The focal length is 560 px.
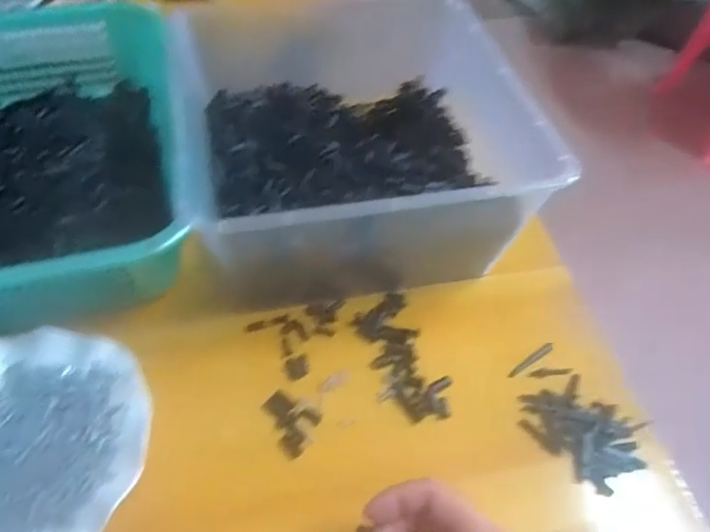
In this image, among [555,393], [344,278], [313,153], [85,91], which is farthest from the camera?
[85,91]

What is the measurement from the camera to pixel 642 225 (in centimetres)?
196.3

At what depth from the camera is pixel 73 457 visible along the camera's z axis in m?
0.40

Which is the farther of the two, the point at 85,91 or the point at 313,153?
the point at 85,91

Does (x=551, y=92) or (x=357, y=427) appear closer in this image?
(x=357, y=427)

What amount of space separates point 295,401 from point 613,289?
1.93m

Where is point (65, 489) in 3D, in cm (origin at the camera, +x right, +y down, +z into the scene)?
(-19.7, 15.2, 38.6)

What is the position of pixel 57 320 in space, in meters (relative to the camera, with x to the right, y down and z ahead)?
(-0.241, 0.044, 0.457)

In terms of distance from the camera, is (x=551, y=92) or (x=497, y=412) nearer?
(x=497, y=412)

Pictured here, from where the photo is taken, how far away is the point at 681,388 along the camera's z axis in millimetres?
1979

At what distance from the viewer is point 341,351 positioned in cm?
48.2

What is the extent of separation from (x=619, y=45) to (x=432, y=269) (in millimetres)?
1528

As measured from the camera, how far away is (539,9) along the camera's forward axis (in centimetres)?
176.3

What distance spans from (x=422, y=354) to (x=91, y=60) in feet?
1.70

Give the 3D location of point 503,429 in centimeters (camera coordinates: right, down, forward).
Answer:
(11.8, 13.0, 44.8)

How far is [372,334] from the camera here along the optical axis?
49.0 centimetres

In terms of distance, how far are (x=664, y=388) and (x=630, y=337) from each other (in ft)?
0.70

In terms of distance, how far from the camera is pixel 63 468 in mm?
394

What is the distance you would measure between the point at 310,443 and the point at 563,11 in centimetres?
169.4

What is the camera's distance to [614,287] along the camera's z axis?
6.853 ft

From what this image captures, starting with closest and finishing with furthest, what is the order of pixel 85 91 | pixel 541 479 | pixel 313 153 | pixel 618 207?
pixel 541 479 < pixel 313 153 < pixel 85 91 < pixel 618 207

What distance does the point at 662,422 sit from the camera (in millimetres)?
2043

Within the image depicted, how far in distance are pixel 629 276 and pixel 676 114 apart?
2.016ft
